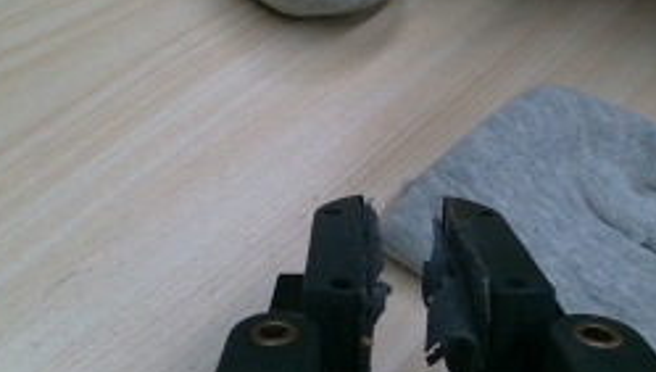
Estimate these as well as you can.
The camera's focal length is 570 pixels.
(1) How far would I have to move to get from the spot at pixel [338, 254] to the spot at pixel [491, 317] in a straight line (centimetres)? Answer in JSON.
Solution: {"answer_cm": 2.3}
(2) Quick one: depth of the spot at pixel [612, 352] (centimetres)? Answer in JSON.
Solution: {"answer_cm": 6.4}
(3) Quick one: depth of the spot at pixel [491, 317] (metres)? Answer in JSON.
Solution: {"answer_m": 0.070}
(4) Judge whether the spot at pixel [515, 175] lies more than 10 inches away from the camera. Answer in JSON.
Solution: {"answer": false}
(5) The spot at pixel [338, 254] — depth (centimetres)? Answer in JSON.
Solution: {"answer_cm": 8.0}
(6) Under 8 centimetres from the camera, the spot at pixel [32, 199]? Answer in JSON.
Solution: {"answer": false}
